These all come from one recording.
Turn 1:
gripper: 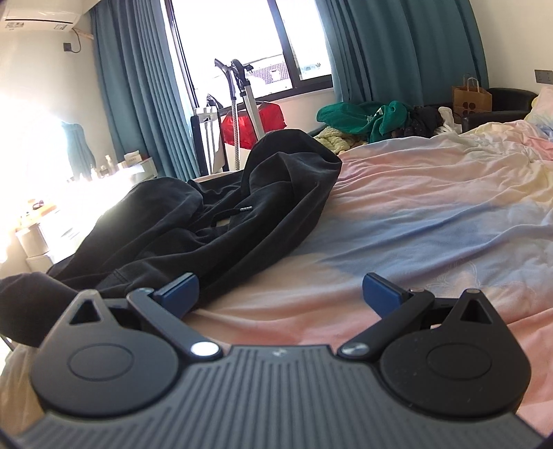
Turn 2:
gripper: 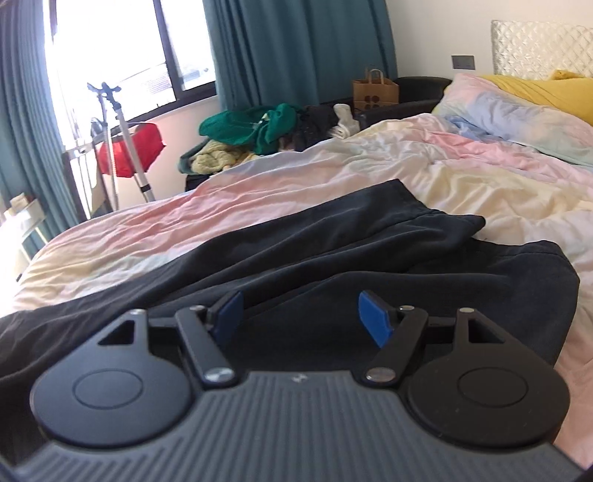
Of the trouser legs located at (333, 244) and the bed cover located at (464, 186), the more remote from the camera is the bed cover.
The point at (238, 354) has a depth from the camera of 0.23 m.
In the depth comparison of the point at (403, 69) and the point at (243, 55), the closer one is the point at (243, 55).
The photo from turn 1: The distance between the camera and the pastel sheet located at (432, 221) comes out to 0.35 m.
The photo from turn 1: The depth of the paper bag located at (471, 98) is 1.24 m.
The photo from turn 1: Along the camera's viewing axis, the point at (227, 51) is 1.81 m out.
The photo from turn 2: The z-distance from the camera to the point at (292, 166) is 0.66 m.
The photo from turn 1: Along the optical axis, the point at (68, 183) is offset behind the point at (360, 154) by 0.70 m.
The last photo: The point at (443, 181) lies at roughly 0.49 m from the camera.
